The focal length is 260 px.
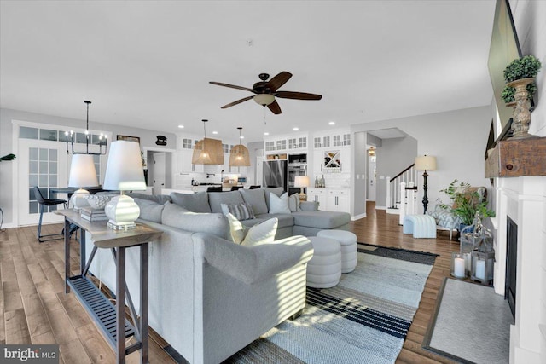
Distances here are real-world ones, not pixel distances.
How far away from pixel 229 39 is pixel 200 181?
6723mm

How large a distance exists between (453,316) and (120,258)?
8.35 feet

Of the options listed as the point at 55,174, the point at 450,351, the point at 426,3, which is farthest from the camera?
the point at 55,174

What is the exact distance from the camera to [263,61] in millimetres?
3219

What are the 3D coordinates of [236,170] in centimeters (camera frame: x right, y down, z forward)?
(-142, -47, 1007)

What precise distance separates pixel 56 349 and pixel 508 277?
3608 millimetres

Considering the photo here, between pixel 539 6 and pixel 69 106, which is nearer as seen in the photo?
pixel 539 6

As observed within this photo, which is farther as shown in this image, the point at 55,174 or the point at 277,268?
the point at 55,174

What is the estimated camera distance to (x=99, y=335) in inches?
73.7

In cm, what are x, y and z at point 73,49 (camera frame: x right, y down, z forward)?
(-230, -152, 296)

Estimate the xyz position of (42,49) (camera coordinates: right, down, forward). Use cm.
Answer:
(-265, -153, 295)

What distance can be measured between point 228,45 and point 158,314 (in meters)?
2.67

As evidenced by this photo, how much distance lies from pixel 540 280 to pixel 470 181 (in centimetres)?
502

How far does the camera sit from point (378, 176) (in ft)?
31.8

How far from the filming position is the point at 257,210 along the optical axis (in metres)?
4.48

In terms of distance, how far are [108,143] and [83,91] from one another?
113 inches

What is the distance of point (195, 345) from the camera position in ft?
4.72

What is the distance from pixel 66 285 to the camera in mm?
2523

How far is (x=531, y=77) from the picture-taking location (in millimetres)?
1246

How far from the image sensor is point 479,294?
8.21 feet

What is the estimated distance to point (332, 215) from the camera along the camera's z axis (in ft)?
13.7

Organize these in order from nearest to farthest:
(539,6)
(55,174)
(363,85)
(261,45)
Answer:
(539,6)
(261,45)
(363,85)
(55,174)

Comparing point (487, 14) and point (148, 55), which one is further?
point (148, 55)
